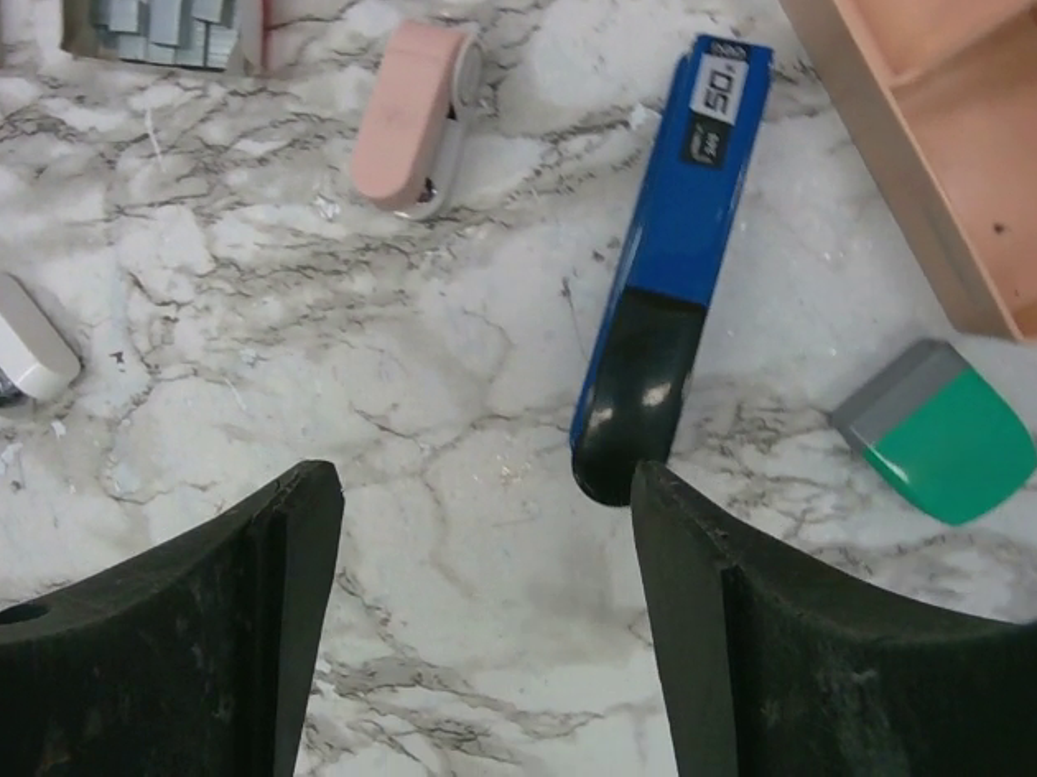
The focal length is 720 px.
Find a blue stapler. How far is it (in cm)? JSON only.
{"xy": [700, 158], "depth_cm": 20.8}
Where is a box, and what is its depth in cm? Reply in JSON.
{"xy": [1014, 93], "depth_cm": 22.4}
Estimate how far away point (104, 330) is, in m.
0.303
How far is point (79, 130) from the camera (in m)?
0.293
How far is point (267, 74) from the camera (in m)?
0.274
